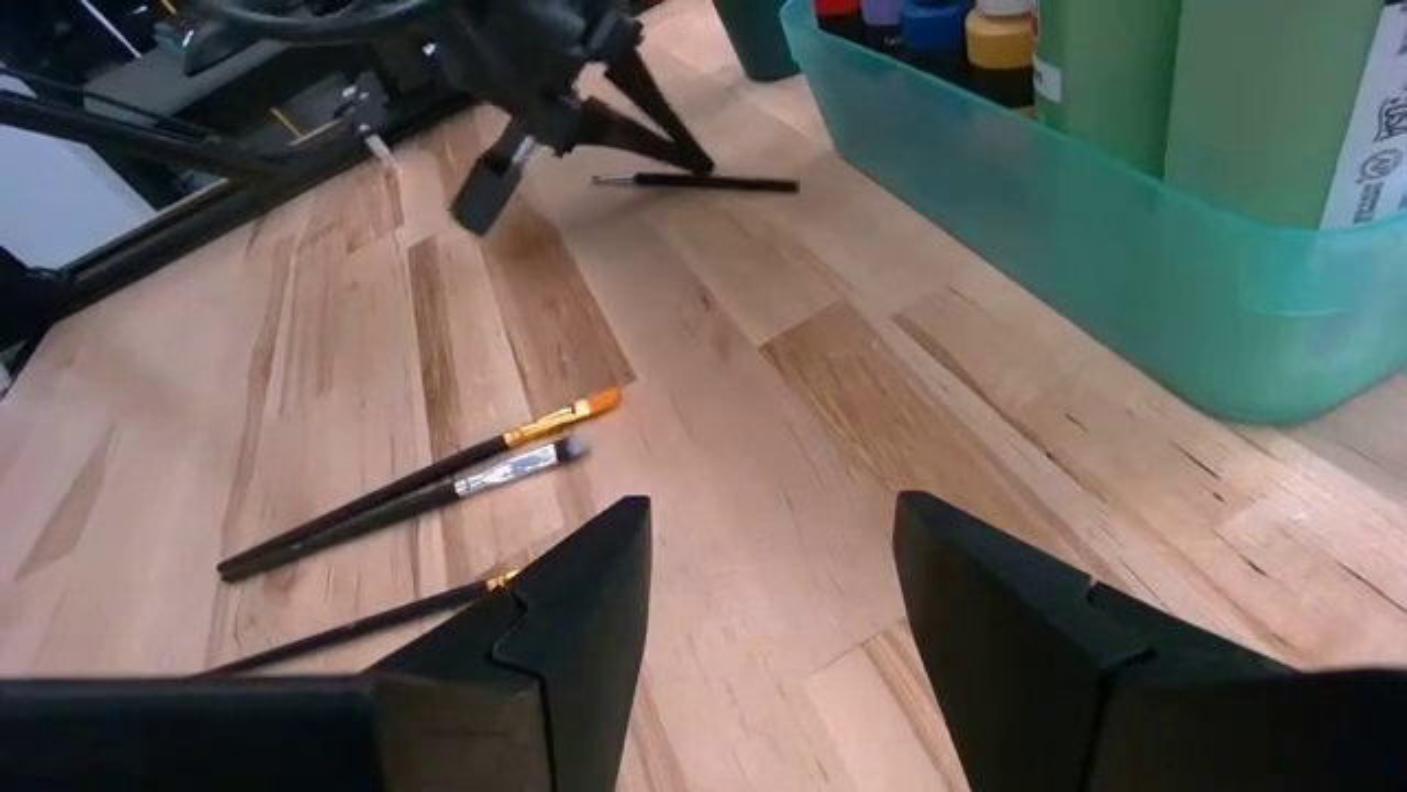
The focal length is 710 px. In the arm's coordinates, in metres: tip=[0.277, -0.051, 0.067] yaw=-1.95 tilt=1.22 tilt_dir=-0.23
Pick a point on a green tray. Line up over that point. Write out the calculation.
Green tray: at (1254, 309)
Going straight down, the gripper lands at: (894, 725)
Error right in the picture ≈ 0.096 m
Error up in the picture ≈ 0.056 m
Picture right, in the arm's axes = (cos(yaw), sin(yaw)) = (cos(-1.95), sin(-1.95)) = (-0.370, -0.929)
Picture up, in the arm's axes = (-sin(yaw), cos(yaw)) = (0.929, -0.370)
Move = error right * picture right + error up * picture up = 0.096 * (-0.370, -0.929) + 0.056 * (0.929, -0.370) = (0.017, -0.110) m
Target = tip + move = (0.277, -0.051) + (0.017, -0.110) = (0.294, -0.161) m
Distance to move = sqrt(0.017^2 + (-0.110)^2) = 0.111 m
Lined up before moving (within 0.02 m)? 0.111 >= 0.02, so no
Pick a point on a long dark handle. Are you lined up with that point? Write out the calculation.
Long dark handle: at (480, 452)
Going straight down, the gripper lands at: (894, 725)
Error right in the picture ≈ -0.137 m
Error up in the picture ≈ 0.121 m
Picture right, in the arm's axes = (cos(yaw), sin(yaw)) = (cos(-1.95), sin(-1.95)) = (-0.370, -0.929)
Picture up, in the arm's axes = (-sin(yaw), cos(yaw)) = (0.929, -0.370)
Move = error right * picture right + error up * picture up = -0.137 * (-0.370, -0.929) + 0.121 * (0.929, -0.370) = (0.163, 0.083) m
Target = tip + move = (0.277, -0.051) + (0.163, 0.083) = (0.440, 0.032) m
Distance to move = sqrt(0.163^2 + 0.083^2) = 0.183 m
Lined up (within 0.02 m)? 0.183 >= 0.02, so no
